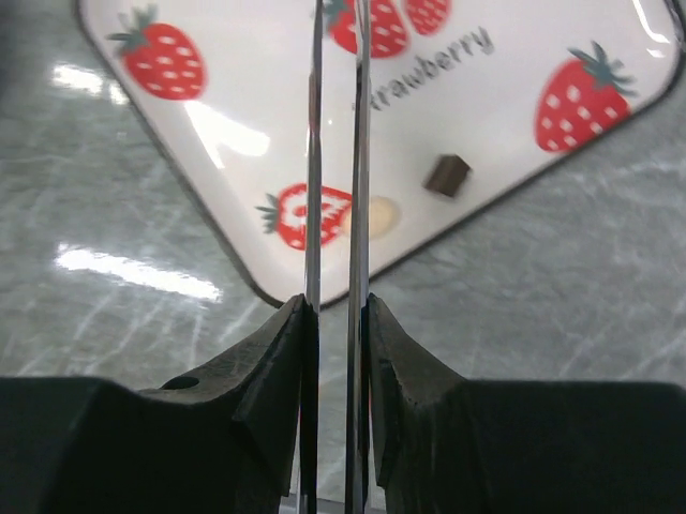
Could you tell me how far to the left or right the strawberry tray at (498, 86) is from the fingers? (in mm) right 108 millimeters
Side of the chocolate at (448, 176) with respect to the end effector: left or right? right
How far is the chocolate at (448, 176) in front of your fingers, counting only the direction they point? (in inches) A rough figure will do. about 5 inches
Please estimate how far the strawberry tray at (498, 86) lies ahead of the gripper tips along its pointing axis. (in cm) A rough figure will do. about 20 centimeters
